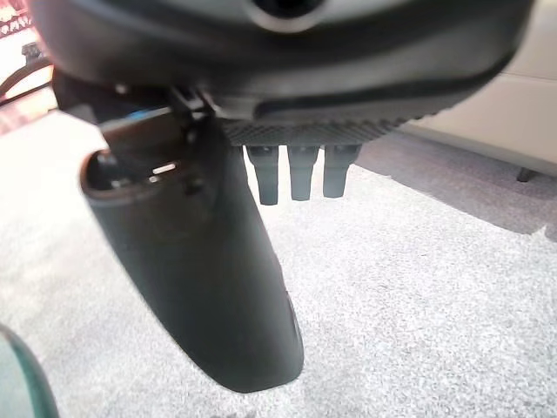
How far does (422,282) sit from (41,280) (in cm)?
99.1

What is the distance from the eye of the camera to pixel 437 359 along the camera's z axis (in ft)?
1.246

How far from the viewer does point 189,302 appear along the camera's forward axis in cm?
6.7

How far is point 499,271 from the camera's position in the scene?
1.461 feet

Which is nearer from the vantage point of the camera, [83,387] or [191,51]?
[191,51]

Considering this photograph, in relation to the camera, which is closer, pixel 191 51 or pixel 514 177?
pixel 191 51

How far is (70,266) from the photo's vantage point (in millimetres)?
771

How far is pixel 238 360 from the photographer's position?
0.256ft

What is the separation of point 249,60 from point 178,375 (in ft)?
1.815

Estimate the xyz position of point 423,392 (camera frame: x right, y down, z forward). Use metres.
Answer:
(0.195, 0.236, 0.358)

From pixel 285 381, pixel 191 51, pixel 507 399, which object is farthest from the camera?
pixel 507 399

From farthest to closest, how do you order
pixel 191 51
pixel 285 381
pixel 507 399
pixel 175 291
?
pixel 507 399, pixel 285 381, pixel 175 291, pixel 191 51

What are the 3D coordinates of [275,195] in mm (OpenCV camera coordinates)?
(-2, -12, 131)

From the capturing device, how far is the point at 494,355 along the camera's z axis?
364 millimetres

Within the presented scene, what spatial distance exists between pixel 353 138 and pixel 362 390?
41.8 centimetres

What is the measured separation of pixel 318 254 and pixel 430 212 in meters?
0.260

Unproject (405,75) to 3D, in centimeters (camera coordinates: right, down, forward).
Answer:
(2.2, -2.6, 4.7)

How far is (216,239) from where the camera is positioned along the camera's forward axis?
6.2cm

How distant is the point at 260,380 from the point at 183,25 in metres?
0.093

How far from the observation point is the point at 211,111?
55 mm

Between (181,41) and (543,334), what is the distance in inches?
21.13

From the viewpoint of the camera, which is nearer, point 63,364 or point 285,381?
point 285,381

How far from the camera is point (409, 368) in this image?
0.380 metres
